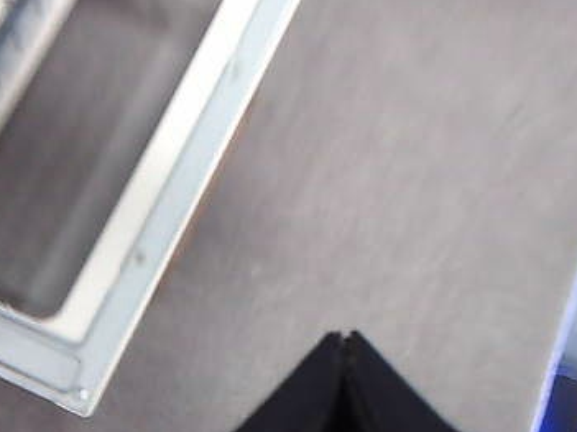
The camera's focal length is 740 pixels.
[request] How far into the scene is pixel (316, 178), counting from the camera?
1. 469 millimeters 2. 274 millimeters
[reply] 1. 469 millimeters
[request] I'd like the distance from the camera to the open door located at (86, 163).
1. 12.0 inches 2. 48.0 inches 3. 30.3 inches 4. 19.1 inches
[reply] 4. 19.1 inches
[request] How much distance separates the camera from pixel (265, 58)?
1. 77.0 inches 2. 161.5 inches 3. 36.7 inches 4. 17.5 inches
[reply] 4. 17.5 inches
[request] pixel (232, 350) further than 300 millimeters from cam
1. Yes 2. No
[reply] 1. Yes
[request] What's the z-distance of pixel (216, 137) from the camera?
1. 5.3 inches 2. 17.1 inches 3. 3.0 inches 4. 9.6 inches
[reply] 2. 17.1 inches
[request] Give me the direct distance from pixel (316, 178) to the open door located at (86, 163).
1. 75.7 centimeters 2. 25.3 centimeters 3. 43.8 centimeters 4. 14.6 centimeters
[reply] 4. 14.6 centimeters
